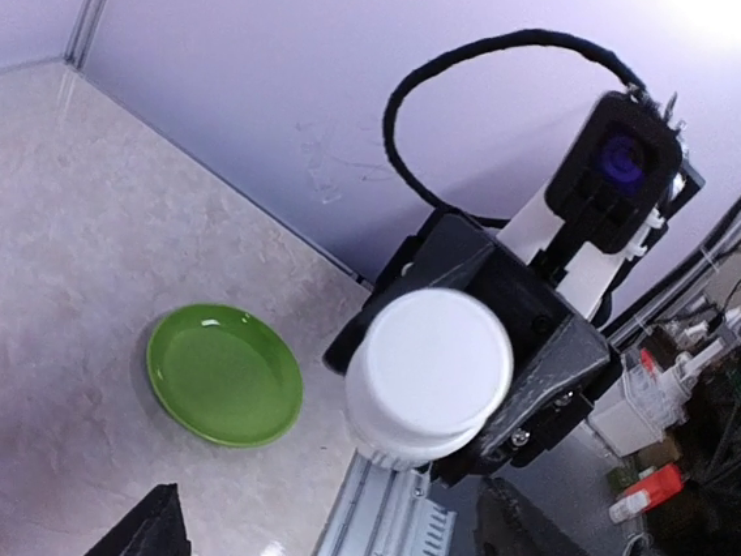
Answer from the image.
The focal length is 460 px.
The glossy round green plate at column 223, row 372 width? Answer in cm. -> 14.9 cm
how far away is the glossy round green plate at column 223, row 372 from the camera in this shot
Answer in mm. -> 412 mm
